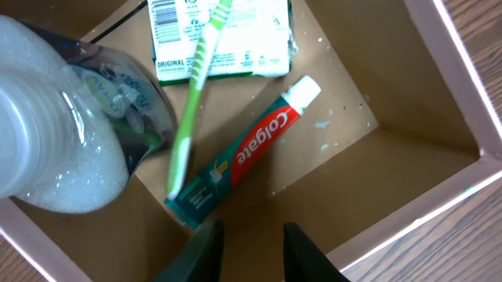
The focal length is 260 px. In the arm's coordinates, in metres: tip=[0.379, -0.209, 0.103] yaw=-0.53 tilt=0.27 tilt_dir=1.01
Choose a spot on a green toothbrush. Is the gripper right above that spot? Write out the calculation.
Green toothbrush: pixel (209, 36)
Spot straight below the gripper: (249, 164)
Gap right in the image ≈ -0.025 m
Gap up in the image ≈ 0.085 m
Image right, in the arm's axes = (cos(yaw), sin(yaw)) = (cos(-0.53), sin(-0.53)) = (0.863, -0.506)
Image up, in the arm's axes = (-sin(yaw), cos(yaw)) = (0.506, 0.863)
Move = gap right × image right + gap up × image up = -0.025 × (0.863, -0.506) + 0.085 × (0.506, 0.863) = (0.021, 0.086) m
Goal = tip + move = (0.379, -0.209) + (0.021, 0.086) = (0.400, -0.123) m
Length of the move = √(0.021² + 0.086²) = 0.089 m
Lined up (within 0.02 m)? 0.089 ≥ 0.02, so no
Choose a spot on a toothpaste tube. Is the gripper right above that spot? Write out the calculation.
Toothpaste tube: pixel (205, 191)
Spot straight below the gripper: (249, 164)
Gap right in the image ≈ -0.034 m
Gap up in the image ≈ -0.022 m
Image right, in the arm's axes = (cos(yaw), sin(yaw)) = (cos(-0.53), sin(-0.53)) = (0.863, -0.506)
Image up, in the arm's axes = (-sin(yaw), cos(yaw)) = (0.506, 0.863)
Move = gap right × image right + gap up × image up = -0.034 × (0.863, -0.506) + (-0.022) × (0.506, 0.863) = (-0.040, -0.002) m
Goal = tip + move = (0.379, -0.209) + (-0.040, -0.002) = (0.339, -0.211) m
Length of the move = √((-0.040)² + (-0.002)²) = 0.040 m
Lined up (within 0.02 m)? 0.040 ≥ 0.02, so no
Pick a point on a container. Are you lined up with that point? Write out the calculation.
Container: pixel (389, 151)
Spot straight below the gripper: (249, 164)
Gap right in the image ≈ 0.089 m
Gap up in the image ≈ 0.016 m
Image right, in the arm's axes = (cos(yaw), sin(yaw)) = (cos(-0.53), sin(-0.53)) = (0.863, -0.506)
Image up, in the arm's axes = (-sin(yaw), cos(yaw)) = (0.506, 0.863)
Move = gap right × image right + gap up × image up = 0.089 × (0.863, -0.506) + 0.016 × (0.506, 0.863) = (0.085, -0.031) m
Goal = tip + move = (0.379, -0.209) + (0.085, -0.031) = (0.464, -0.240) m
Length of the move = √(0.085² + (-0.031)²) = 0.090 m
Lined up (within 0.02 m)? 0.090 ≥ 0.02, so no
